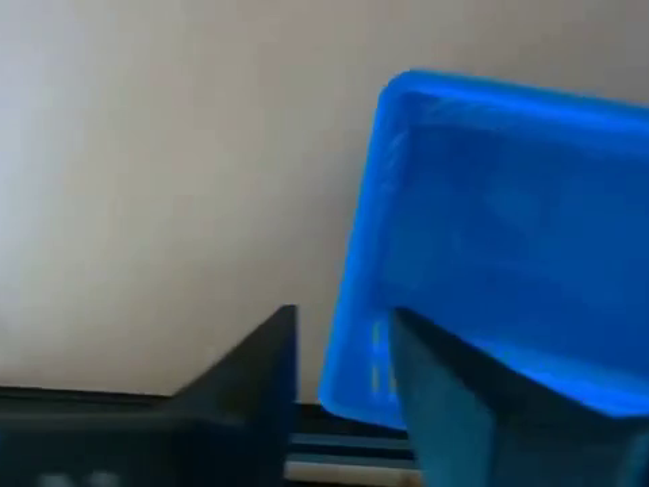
Operator: Kindly provide the distance between the spot at pixel (361,378) and the loose blue basket at (545,232). Tell me briefly.
Robot: Estimated: 11.6 cm.
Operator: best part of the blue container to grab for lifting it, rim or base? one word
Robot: Rim
Operator: Which has the larger depth value, the spot at pixel (473,146) or the spot at pixel (283,345)? Tell me briefly.
Robot: I think the spot at pixel (473,146).
Operator: Can you tell how far the spot at pixel (8,234) is from the camera? Tell me briefly.
Robot: It's roughly 22.2 cm from the lens.
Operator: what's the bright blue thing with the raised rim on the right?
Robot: It's a plastic bin or basket.
Operator: Is the gap between the camera and the loose blue basket at (545,232) smaller than 9 cm? Write 1 for yes and 0 for no.
Robot: 0
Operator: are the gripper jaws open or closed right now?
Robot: The gripper jaws are open.
